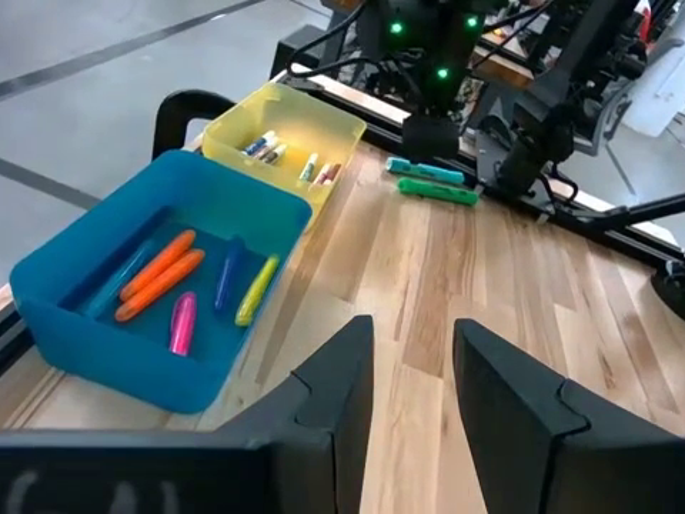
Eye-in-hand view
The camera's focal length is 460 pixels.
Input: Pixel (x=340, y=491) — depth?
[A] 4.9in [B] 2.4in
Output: [B] 2.4in
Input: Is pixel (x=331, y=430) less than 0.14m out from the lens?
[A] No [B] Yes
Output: [B] Yes
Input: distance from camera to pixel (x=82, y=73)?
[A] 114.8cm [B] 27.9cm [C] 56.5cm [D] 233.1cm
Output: [D] 233.1cm
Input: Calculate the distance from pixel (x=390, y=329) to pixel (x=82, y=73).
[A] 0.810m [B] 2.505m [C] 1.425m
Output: [B] 2.505m
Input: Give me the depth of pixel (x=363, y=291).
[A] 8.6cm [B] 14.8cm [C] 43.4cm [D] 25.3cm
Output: [C] 43.4cm
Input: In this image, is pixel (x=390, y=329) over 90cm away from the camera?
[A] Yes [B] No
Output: [B] No
